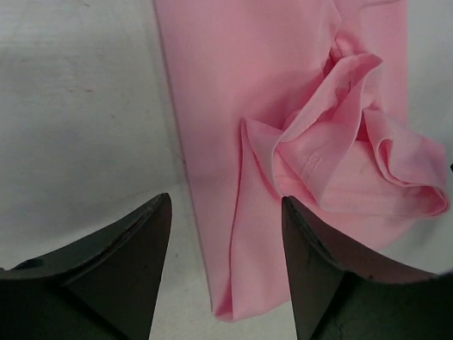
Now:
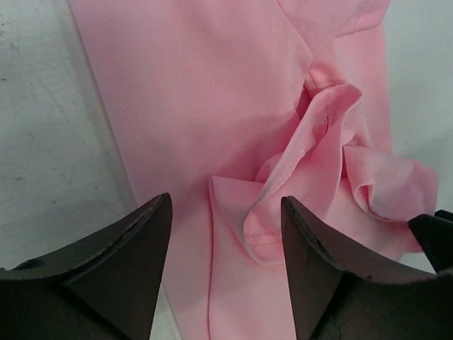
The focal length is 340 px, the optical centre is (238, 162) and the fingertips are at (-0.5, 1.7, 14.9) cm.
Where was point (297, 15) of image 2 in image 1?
out of view
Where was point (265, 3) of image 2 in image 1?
out of view
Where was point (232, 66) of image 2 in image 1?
[269, 23]
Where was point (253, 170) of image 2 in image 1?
[281, 118]
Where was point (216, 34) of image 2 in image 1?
out of view
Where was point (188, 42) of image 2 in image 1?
out of view
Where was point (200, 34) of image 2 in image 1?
out of view
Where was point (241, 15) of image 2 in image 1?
out of view
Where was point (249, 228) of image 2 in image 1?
[274, 168]
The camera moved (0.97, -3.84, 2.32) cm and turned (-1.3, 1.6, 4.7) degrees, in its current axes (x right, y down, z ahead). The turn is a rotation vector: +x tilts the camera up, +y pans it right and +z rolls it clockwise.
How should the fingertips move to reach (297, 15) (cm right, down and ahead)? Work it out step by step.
Same point in image 1: out of view, so can't triangulate
Depth by eye ≈ 17.1 cm
Right of the camera = (x - centre x) * depth / focal length = (297 - 238) * 17.1 / 340 = 3.0 cm
Down from the camera = (y - centre y) * depth / focal length = (15 - 162) * 17.1 / 340 = -7.4 cm
Offset = (right, down, depth) - fingertips = (3.0, -7.4, 17.1) - (-0.5, 1.7, 14.9) = (3.5, -9.1, 2.2) cm
If I closed now, would that point be between the fingertips? no
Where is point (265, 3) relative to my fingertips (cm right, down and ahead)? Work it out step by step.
Same point in image 1: out of view, so can't triangulate
Depth by eye ≈ 16.9 cm
Right of the camera = (x - centre x) * depth / focal length = (265 - 238) * 16.9 / 340 = 1.3 cm
Down from the camera = (y - centre y) * depth / focal length = (3 - 162) * 16.9 / 340 = -7.9 cm
Offset = (right, down, depth) - fingertips = (1.3, -7.9, 16.9) - (-0.5, 1.7, 14.9) = (1.8, -9.6, 2.0) cm
If I closed now, would that point be between the fingertips? no
